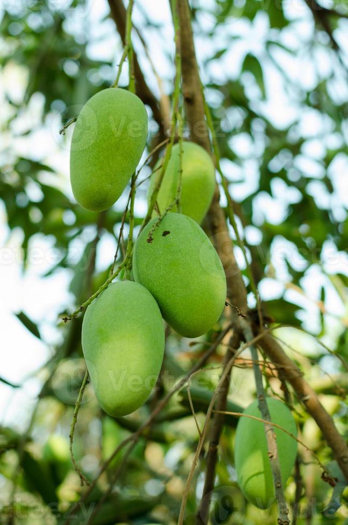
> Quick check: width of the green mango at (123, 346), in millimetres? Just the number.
64
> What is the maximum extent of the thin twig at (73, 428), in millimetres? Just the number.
90
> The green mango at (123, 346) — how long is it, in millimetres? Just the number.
105
